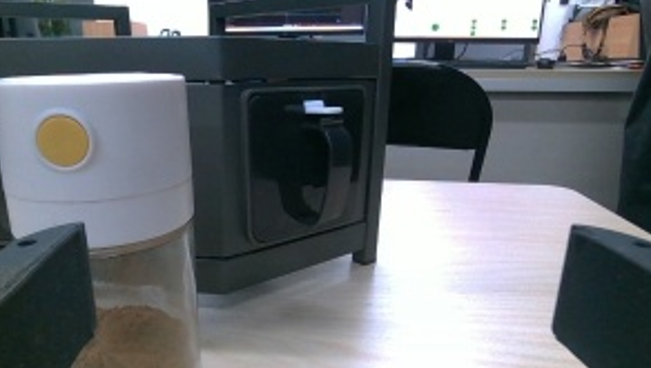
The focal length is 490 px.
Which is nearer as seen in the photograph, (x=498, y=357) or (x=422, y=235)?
(x=498, y=357)

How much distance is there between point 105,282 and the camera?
170 millimetres

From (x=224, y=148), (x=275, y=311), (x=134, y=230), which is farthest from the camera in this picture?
(x=275, y=311)

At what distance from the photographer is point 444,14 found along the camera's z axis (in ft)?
5.96

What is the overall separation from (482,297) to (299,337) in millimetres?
136

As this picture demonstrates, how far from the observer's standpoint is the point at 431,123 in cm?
105.2

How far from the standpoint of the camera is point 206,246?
0.904 ft

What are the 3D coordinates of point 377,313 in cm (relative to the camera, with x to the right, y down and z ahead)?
(3.3, 8.3, 31.2)

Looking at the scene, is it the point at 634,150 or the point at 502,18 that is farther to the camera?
the point at 502,18

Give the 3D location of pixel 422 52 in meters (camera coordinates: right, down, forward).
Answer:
(0.363, -0.500, 1.922)

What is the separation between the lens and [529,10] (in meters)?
1.77

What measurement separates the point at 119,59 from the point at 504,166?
156.7 cm

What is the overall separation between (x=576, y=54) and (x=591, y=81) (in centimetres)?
40.3

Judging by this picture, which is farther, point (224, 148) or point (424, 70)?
point (424, 70)

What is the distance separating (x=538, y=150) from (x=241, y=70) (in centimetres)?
155.2

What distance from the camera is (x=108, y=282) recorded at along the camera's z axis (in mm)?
170

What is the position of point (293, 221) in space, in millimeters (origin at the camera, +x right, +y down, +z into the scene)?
(-21, 24, 308)

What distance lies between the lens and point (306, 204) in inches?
12.27

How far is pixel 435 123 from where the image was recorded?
41.35 inches

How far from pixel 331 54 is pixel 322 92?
0.03 metres

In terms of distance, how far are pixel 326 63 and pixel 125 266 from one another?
0.19 metres

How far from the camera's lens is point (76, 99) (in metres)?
0.15

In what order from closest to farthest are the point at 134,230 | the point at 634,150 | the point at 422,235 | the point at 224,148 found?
1. the point at 134,230
2. the point at 224,148
3. the point at 422,235
4. the point at 634,150
